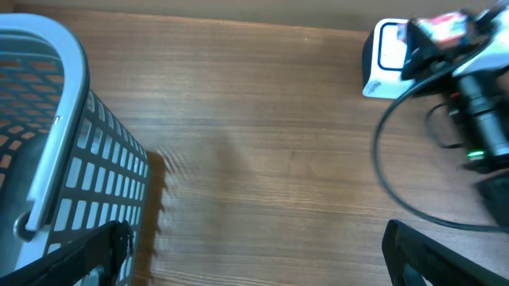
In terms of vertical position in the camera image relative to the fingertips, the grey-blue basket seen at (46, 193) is further up.
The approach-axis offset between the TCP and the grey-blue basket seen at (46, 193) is 0.07 m.
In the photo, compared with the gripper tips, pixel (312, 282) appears lower.
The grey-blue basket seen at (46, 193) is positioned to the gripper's left.
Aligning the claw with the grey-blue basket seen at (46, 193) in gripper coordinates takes 0.14 m to the left and 0.04 m down.
